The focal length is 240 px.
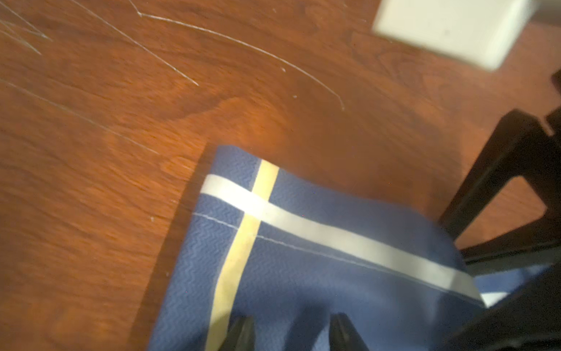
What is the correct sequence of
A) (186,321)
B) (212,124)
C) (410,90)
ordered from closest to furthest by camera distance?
(186,321)
(212,124)
(410,90)

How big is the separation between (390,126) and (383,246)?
6.8cm

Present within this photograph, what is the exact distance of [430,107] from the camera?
0.150m

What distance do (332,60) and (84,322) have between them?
0.155 meters

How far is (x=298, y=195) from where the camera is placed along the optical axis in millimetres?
109

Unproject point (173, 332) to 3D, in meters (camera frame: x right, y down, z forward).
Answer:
(-0.037, 0.052, 0.087)

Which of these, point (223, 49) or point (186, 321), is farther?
point (223, 49)

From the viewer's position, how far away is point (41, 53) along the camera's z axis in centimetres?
10.5

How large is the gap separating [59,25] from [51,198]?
70 millimetres

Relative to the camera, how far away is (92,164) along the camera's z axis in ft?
0.323

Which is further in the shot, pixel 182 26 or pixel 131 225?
pixel 182 26

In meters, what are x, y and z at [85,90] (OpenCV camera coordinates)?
(-0.079, -0.032, 0.105)

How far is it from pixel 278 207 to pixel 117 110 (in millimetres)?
77

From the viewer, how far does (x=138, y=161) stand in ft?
0.336

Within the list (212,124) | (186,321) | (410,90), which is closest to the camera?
(186,321)

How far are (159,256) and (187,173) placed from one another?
0.105ft

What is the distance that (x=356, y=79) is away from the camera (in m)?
0.141

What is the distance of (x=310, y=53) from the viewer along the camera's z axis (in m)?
0.138

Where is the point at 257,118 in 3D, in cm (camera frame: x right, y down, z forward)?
(-1.1, -2.6, 12.0)

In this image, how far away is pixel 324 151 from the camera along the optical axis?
4.87 inches

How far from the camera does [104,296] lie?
0.290 feet

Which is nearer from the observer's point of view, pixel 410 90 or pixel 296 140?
pixel 296 140
